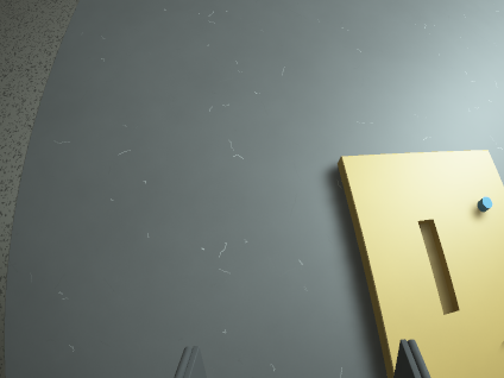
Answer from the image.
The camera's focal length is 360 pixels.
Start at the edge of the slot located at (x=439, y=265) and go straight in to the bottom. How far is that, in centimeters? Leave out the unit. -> 0.6
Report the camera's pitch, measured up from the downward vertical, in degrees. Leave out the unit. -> 28
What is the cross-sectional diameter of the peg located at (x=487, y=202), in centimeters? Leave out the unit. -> 0.8
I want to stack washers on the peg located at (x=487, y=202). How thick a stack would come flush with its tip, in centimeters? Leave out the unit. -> 0.6
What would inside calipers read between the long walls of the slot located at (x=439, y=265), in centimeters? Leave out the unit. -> 1.1
